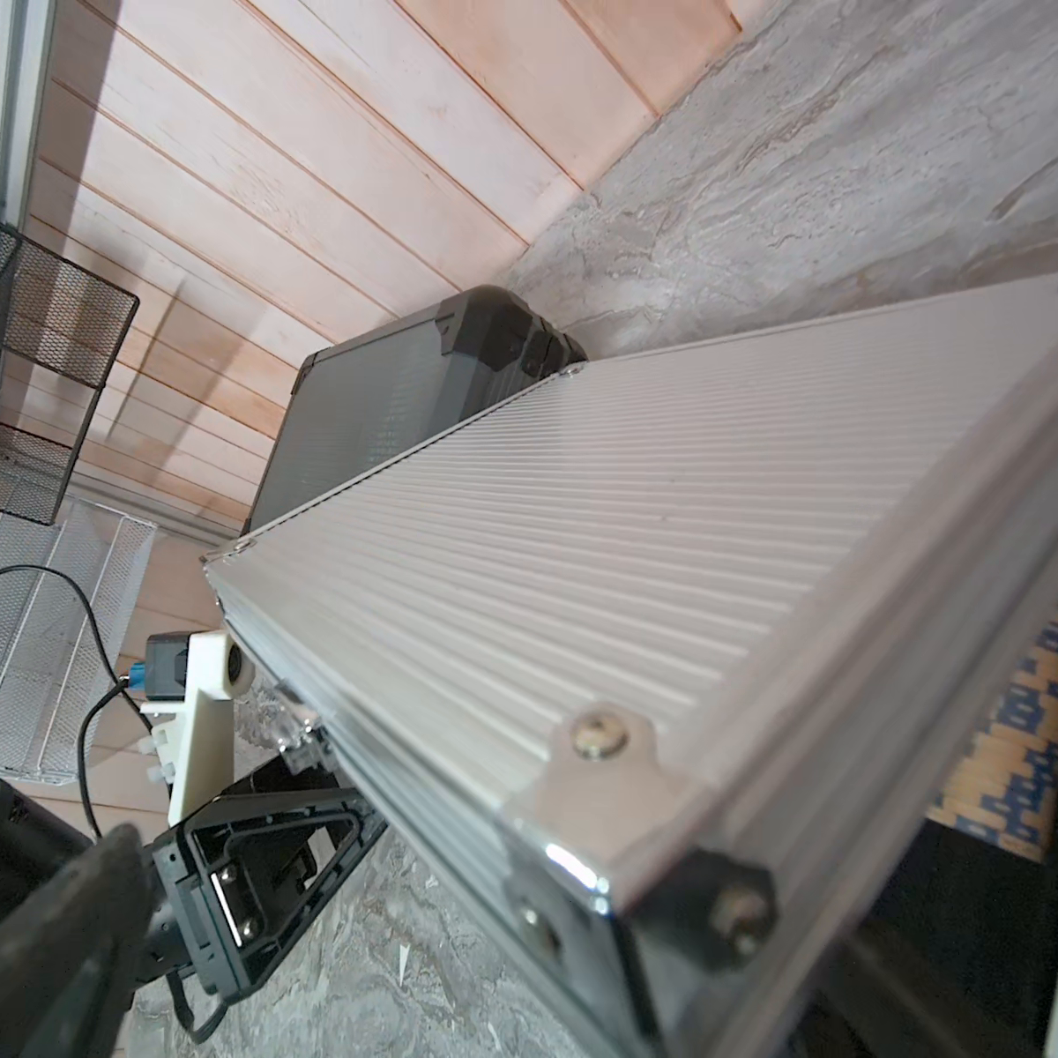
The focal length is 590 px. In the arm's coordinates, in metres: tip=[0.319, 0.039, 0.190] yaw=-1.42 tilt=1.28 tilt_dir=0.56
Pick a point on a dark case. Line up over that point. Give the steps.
Dark case: at (438, 365)
Going straight down, the gripper lands at: (447, 859)
Gap right in the image ≈ -0.099 m
Gap up in the image ≈ 0.247 m
Image right, in the arm's axes = (cos(yaw), sin(yaw)) = (cos(-1.42), sin(-1.42)) = (0.150, -0.989)
Image up, in the arm's axes = (-sin(yaw), cos(yaw)) = (0.989, 0.150)
Move = gap right * image right + gap up * image up = -0.099 * (0.150, -0.989) + 0.247 * (0.989, 0.150) = (0.229, 0.135) m
New position = tip + move = (0.319, 0.039) + (0.229, 0.135) = (0.548, 0.174) m
Length of the move = sqrt(0.229^2 + 0.135^2) = 0.266 m
Lined up already (within 0.02 m)? 0.266 >= 0.02, so no
